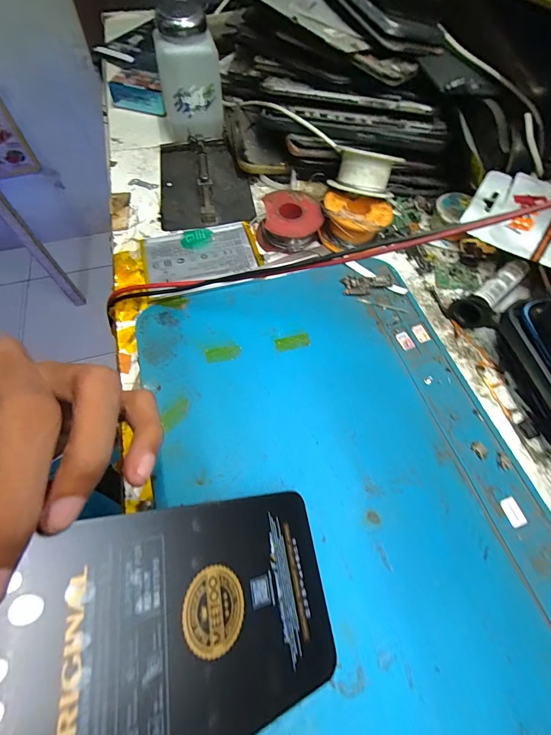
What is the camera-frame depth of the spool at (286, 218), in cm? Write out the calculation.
Edges: (260, 222), (323, 222)
True size parallel to the image plane ~ 5.0 cm
Size in the image = 323 - 260 = 63 px
Focal length ~ 340 px
Distance from the camera = focal length * true size / size in the image = 340 * 5.0 / 63 = 27.0 cm
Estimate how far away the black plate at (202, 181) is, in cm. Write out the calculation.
Edges: (160, 186), (250, 186)
True size parallel to the image plane ~ 8.1 cm
Size in the image = 250 - 160 = 90 px
Distance from the camera = focal length * true size / size in the image = 340 * 8.1 / 90 = 30.6 cm
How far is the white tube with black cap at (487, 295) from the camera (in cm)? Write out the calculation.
Edges: (451, 322), (529, 265)
True size parallel to the image plane ~ 7.1 cm
Size in the image = sqrt((529 - 451)**2 + (322 - 265)**2) = 97 px
Distance from the camera = focal length * true size / size in the image = 340 * 7.1 / 97 = 24.9 cm
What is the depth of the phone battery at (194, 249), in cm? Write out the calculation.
Edges: (144, 262), (256, 245)
True size parallel to the image plane ~ 8.7 cm
Size in the image = sqrt((256 - 144)**2 + (262 - 245)**2) = 113 px
Distance from the camera = focal length * true size / size in the image = 340 * 8.7 / 113 = 26.2 cm
